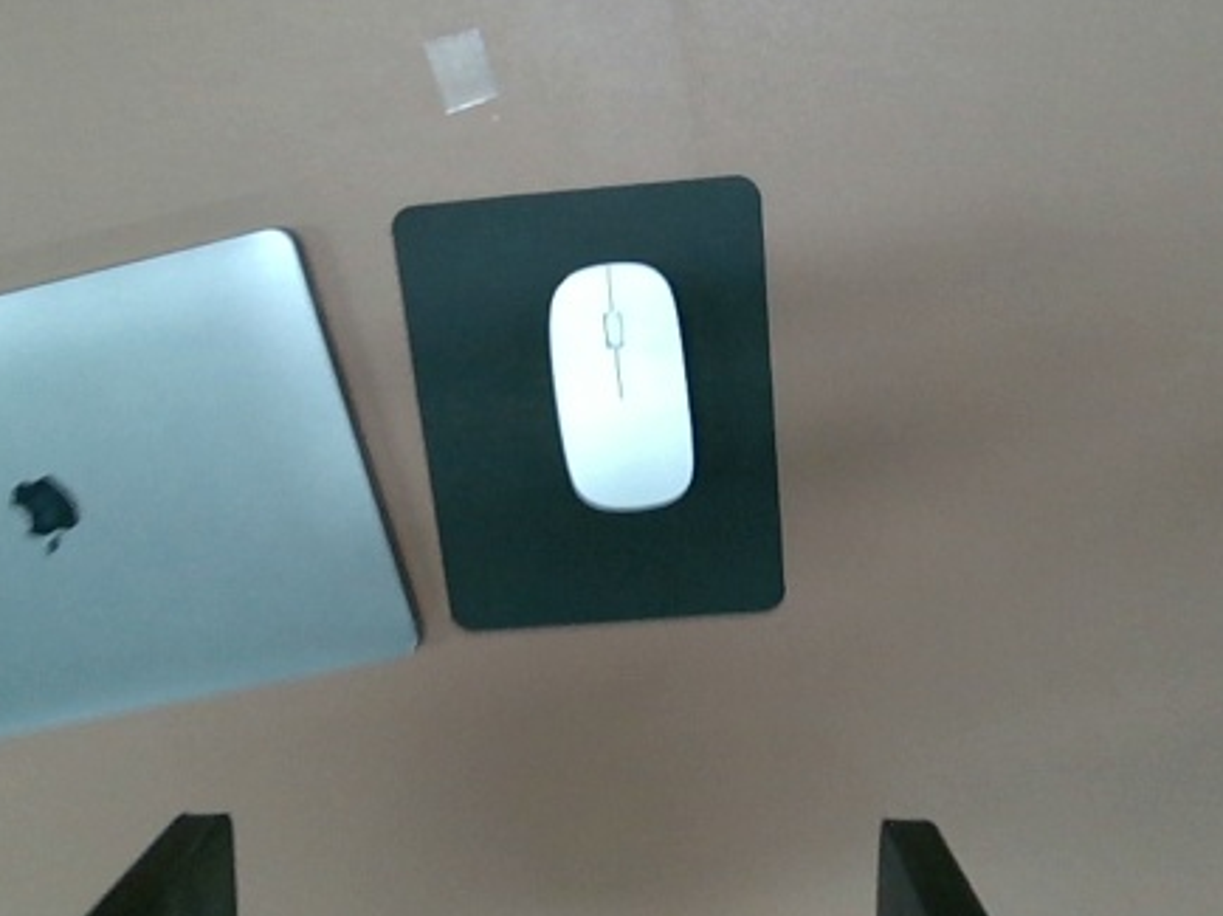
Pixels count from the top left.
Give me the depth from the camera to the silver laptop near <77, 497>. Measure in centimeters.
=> 51.5 cm
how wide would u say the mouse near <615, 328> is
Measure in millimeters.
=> 58 mm
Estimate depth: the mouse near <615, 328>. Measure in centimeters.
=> 47.6 cm
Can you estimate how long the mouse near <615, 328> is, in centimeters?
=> 11.7 cm
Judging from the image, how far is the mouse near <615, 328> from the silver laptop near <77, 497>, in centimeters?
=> 27.0 cm
